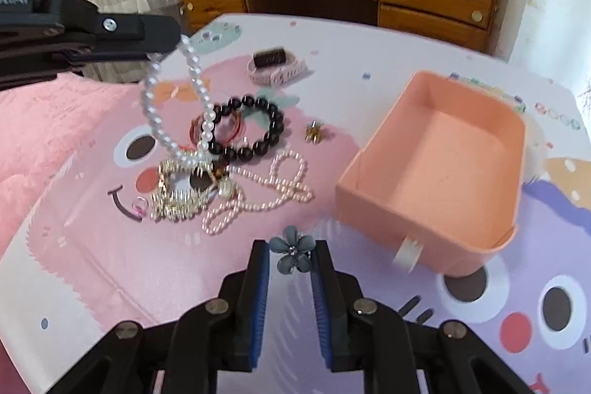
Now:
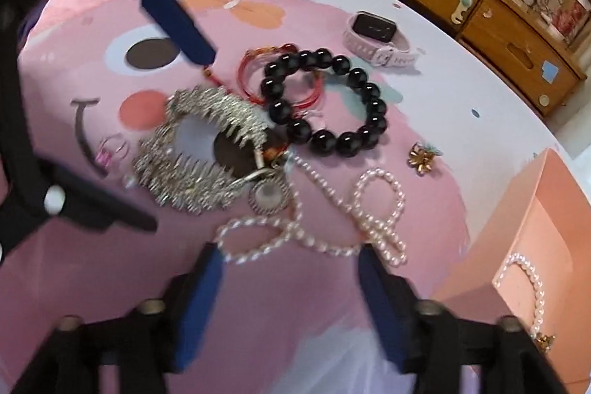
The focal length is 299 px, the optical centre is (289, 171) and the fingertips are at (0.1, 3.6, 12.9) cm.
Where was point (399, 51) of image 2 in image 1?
[287, 67]
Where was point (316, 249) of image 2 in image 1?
[254, 209]
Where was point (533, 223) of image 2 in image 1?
[437, 130]
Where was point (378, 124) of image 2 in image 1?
[276, 127]
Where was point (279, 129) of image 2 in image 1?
[220, 158]
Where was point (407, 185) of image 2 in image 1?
[307, 153]
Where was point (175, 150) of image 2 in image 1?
[171, 192]
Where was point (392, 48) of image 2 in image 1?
[281, 68]
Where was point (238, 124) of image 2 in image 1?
[196, 166]
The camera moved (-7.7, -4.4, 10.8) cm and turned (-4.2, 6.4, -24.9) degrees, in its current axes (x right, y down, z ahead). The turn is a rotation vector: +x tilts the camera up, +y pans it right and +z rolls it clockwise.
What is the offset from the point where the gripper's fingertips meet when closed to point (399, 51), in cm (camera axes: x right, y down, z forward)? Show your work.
In image 1: (287, 67)
Lens distortion: too large to triangulate
Depth by eye ≈ 23.0 cm
Right of the camera ≈ 9.5 cm
Down from the camera ≈ -10.3 cm
Offset = (right, down, depth) − fingertips = (9.5, -10.3, 23.0) − (0.1, 3.6, 12.9) = (9.4, -13.9, 10.1) cm
Is that point where the fingertips would close? no
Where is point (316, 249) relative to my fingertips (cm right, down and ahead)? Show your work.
In image 1: (254, 209)
Lens distortion: small
Without the rotation = (254, 209) rotated by (4.2, -6.4, 24.9) degrees = (212, 162)
Disparity in x = 212 − 316 = -104 px
Pixels from centre = 212 − 289 = -77 px
Depth = (focal length × move right − pixels from centre × move ahead) ÷ disparity = (299 × (-7.7) − (-77) × 10.8) ÷ (-104) = (-2302.3 − (-831.6)) ÷ (-104) = -1470.7 ÷ (-104) = 14.1 cm
Right of the camera = (x − centre x) × depth ÷ focal length = (316 − 289) × 14.1 ÷ 299 = 1.3 cm
Down from the camera = (y − centre y) × depth ÷ focal length = (249 − 171) × 14.1 ÷ 299 = 3.7 cm
Offset = (right, down, depth) − fingertips = (1.3, 3.7, 14.1) − (0.1, 3.6, 12.9) = (1.2, 0.1, 1.2) cm
Is that point where the fingertips would close? maybe
